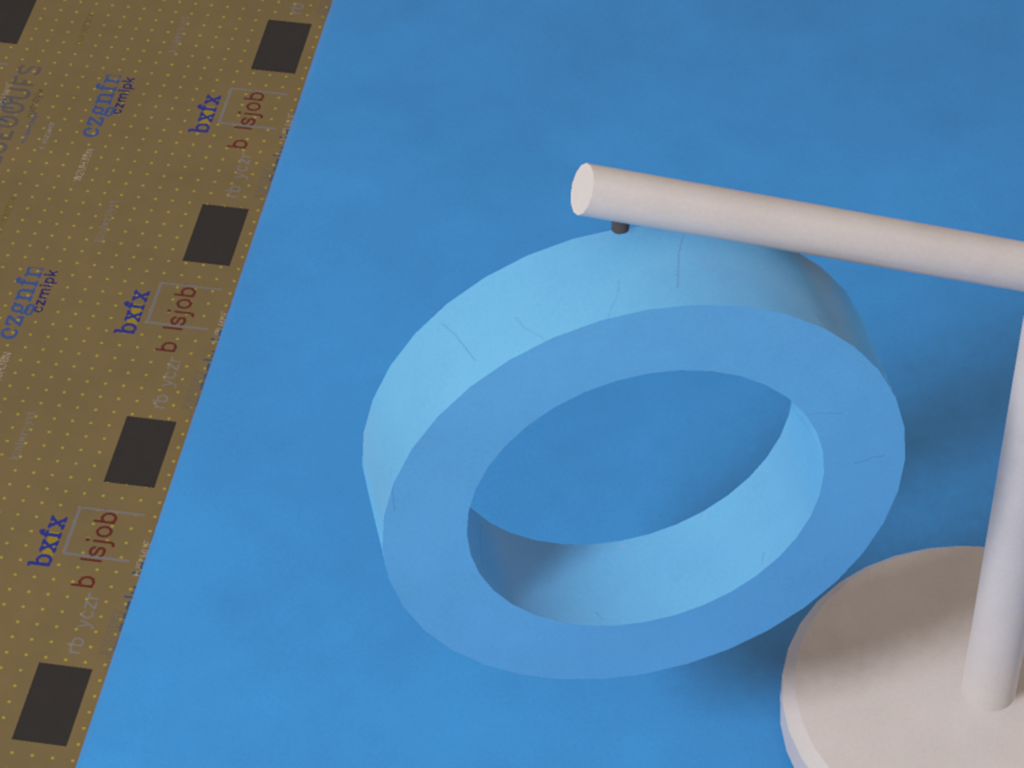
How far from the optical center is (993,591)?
0.701 meters

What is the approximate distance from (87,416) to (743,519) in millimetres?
1464

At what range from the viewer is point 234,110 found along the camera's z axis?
7.592 feet

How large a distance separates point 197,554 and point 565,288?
222 millimetres

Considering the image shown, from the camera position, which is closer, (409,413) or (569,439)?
(409,413)

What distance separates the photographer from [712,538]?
2.170ft

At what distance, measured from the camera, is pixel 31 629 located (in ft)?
6.383

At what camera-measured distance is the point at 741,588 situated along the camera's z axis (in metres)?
0.651

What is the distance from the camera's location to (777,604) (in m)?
0.657

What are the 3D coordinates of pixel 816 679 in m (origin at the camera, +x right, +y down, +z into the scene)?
(0.074, 0.072, 0.737)

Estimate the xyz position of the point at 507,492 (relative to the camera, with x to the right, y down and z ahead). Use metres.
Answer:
(-0.001, 0.029, 0.800)

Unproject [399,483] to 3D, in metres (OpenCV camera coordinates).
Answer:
(-0.023, 0.020, 0.605)

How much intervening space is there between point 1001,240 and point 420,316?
0.255 meters

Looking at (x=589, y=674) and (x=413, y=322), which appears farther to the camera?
(x=413, y=322)

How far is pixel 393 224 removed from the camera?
87.5 cm

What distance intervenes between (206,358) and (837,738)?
4.698 ft

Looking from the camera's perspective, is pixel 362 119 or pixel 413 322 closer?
pixel 413 322

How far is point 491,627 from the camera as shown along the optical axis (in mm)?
642

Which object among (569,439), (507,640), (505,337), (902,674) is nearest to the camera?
(505,337)

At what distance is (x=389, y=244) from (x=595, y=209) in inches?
11.17

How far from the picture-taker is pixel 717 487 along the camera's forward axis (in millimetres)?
801

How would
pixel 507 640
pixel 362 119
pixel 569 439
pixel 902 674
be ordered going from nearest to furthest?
pixel 507 640 → pixel 902 674 → pixel 569 439 → pixel 362 119

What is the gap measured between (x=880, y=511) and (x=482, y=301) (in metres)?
0.104
